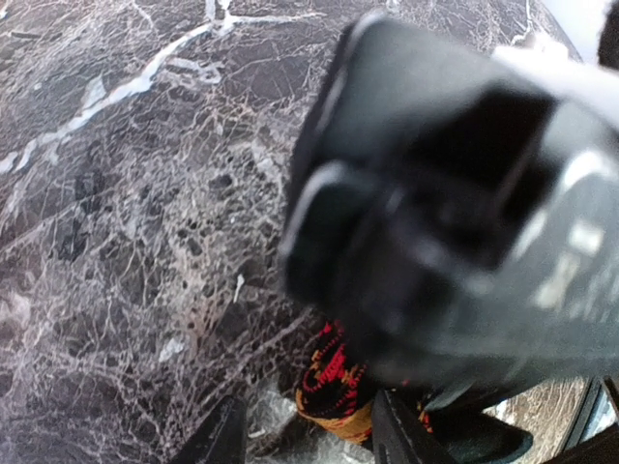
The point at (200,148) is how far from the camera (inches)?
About 4.1 in.
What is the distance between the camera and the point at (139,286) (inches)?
I'd say 3.6 in.
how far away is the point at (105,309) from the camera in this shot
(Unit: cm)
It's 8.7 cm away.
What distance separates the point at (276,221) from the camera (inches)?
4.3 in from the camera.
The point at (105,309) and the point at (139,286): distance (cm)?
About 1.3 cm apart.
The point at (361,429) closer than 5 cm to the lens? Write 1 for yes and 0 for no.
0
